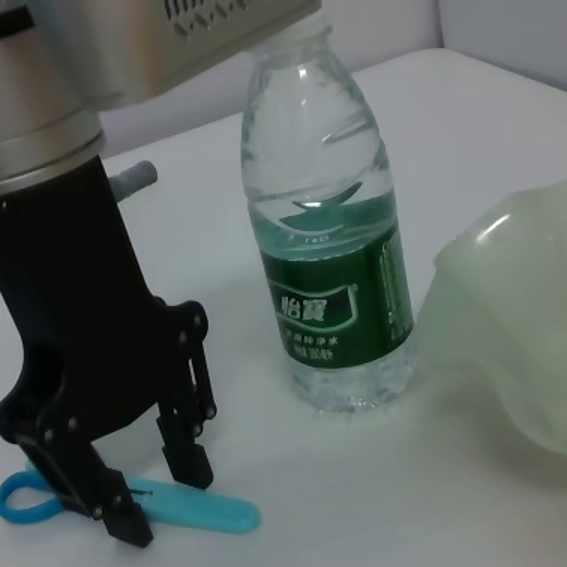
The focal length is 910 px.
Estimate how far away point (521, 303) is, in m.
0.404
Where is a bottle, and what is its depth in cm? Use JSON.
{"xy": [318, 188], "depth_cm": 34.4}
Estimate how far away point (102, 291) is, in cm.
29.6
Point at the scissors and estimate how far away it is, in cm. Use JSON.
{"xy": [168, 503], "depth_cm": 36.8}
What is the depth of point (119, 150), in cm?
76.7
